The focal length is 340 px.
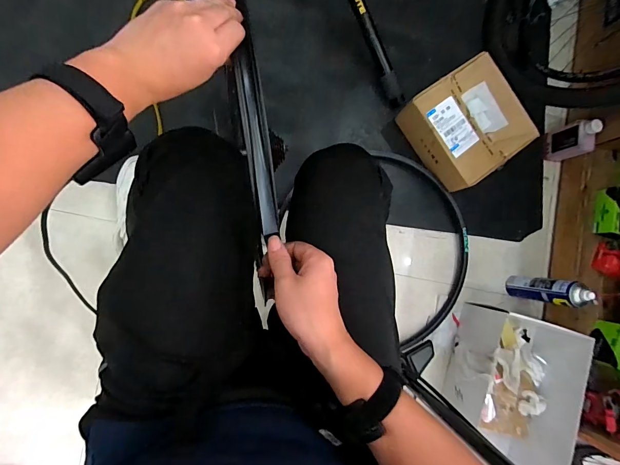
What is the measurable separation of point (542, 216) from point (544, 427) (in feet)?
2.06

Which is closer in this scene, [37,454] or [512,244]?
[37,454]

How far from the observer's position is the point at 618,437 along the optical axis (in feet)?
2.77

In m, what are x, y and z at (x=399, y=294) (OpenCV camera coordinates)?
(0.264, 0.183, 1.016)

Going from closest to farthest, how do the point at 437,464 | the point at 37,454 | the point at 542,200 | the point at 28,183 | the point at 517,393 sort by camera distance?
1. the point at 28,183
2. the point at 437,464
3. the point at 37,454
4. the point at 517,393
5. the point at 542,200

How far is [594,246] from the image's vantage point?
98.0 cm

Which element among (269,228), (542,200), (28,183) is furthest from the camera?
(542,200)

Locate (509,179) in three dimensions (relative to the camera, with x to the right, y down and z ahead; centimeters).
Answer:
(62.5, -16.5, 107.7)

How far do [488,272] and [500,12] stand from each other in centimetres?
82.6

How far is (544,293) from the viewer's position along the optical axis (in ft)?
3.05

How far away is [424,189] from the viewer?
39.73 inches

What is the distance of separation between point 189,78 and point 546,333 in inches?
45.33

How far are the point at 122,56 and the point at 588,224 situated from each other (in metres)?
1.20

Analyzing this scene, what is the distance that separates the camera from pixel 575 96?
1.06m

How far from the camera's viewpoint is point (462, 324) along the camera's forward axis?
992 millimetres

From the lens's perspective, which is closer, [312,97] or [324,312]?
[324,312]

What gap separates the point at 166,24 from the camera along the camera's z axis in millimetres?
310

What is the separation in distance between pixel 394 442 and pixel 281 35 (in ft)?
3.17

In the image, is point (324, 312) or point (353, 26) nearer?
point (324, 312)

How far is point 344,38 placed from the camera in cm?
94.0

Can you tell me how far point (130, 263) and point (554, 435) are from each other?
117.2 cm

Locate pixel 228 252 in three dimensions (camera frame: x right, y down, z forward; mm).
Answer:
(-97, 24, 410)

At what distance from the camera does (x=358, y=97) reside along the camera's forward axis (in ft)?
3.24
